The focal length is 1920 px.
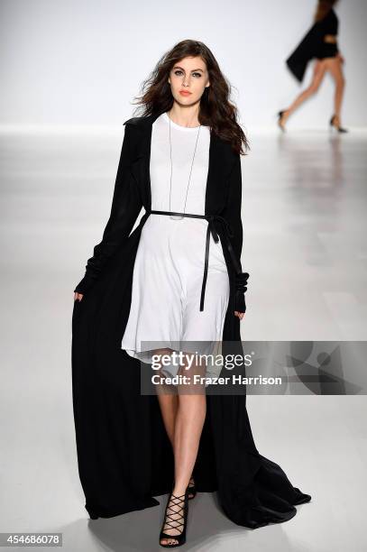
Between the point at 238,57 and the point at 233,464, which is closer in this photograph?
the point at 233,464

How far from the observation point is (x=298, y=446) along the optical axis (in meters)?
6.45

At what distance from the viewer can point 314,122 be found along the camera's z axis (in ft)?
97.0

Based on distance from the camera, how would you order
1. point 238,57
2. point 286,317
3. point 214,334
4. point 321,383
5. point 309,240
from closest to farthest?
point 214,334, point 321,383, point 286,317, point 309,240, point 238,57

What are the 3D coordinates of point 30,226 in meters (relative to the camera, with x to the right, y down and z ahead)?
(-1.07, -0.34, 13.45)

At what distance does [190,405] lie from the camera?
17.2 feet

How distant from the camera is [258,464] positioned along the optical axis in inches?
219

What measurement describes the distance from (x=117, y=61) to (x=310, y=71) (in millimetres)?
3048

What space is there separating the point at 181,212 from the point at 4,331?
12.0ft

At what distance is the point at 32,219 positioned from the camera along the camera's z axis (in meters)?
14.0

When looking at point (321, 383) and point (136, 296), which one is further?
point (321, 383)

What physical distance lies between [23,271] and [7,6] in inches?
794

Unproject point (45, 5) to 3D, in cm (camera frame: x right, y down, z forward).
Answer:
(-220, -430, 3053)

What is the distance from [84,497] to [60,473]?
1.03 ft

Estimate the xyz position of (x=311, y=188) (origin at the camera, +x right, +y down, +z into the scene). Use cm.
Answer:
(113, -78, 1700)

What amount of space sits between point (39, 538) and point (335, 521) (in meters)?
0.86

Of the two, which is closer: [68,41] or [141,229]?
[141,229]

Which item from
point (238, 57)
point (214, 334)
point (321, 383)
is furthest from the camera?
point (238, 57)

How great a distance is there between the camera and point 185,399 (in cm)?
525

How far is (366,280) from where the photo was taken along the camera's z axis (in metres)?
10.8

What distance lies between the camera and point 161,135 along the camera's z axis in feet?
17.5

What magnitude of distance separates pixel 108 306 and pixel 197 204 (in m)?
0.41

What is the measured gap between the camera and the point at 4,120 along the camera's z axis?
30.9m
